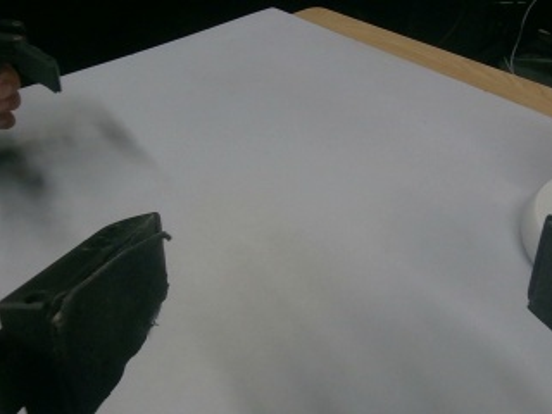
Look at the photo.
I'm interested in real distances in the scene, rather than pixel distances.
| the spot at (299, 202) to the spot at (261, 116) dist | 14 centimeters |
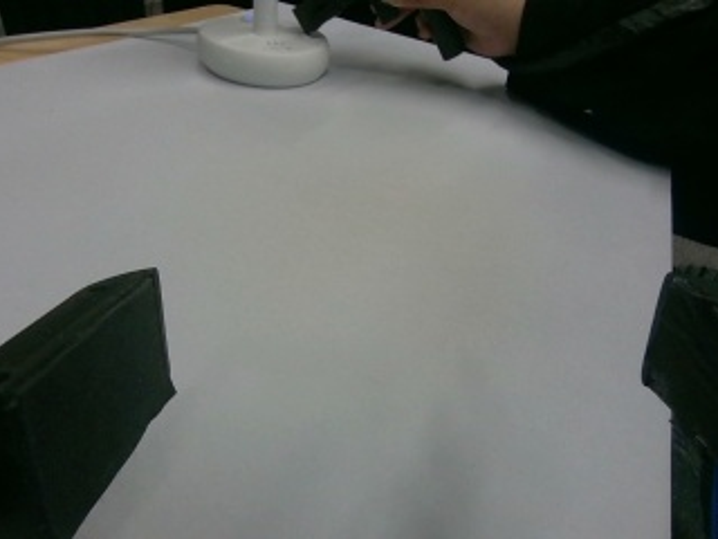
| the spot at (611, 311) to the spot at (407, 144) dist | 19 centimeters |
